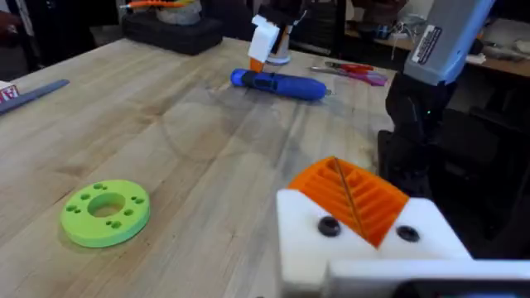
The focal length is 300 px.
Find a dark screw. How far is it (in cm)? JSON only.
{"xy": [328, 223], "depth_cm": 11.3}
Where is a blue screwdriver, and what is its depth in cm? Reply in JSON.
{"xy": [302, 88], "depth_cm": 62.4}
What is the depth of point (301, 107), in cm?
62.4
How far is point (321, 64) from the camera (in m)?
0.835
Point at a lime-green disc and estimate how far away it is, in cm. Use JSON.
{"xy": [105, 210], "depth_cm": 34.9}
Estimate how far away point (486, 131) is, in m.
1.173
